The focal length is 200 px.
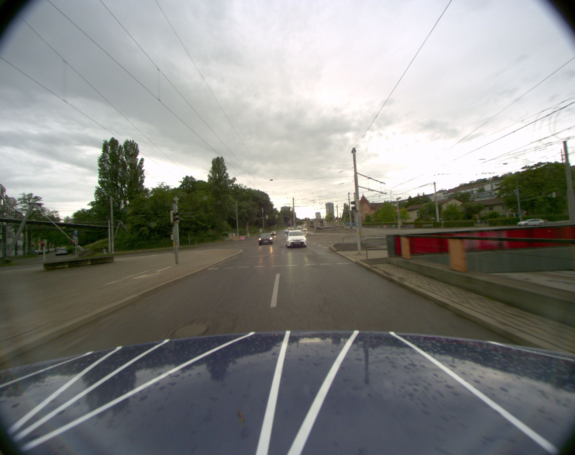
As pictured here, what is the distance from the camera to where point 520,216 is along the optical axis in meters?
48.5

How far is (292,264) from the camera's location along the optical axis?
9.23 meters

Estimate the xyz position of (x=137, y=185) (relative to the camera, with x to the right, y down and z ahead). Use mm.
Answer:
(-43068, -12710, 57603)

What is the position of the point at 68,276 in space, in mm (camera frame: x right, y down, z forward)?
(-14990, 3184, 13764)

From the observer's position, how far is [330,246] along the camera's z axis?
17.0 m

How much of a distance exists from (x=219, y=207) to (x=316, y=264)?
47.2 meters

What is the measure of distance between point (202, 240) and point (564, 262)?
167 ft

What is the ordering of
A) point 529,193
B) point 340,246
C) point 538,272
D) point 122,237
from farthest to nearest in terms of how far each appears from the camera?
point 529,193
point 122,237
point 340,246
point 538,272

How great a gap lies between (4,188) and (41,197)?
6208 mm

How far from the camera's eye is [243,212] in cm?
7031

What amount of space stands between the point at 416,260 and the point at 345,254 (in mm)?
4671

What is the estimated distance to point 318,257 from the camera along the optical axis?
1090 centimetres

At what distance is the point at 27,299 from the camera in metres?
9.38

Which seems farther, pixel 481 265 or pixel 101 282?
pixel 101 282

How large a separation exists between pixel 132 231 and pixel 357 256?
50676 mm

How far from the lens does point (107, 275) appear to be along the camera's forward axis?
12.7 meters

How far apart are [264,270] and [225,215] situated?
153 feet

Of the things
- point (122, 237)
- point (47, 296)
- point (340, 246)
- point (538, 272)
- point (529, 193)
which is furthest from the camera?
point (529, 193)

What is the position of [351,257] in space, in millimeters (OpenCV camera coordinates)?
(3032, 1351, 9795)

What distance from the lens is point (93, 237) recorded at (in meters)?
69.7

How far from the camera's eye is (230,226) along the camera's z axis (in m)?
63.5

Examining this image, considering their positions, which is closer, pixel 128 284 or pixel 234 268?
pixel 128 284

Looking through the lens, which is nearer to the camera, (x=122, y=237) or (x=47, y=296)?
(x=47, y=296)
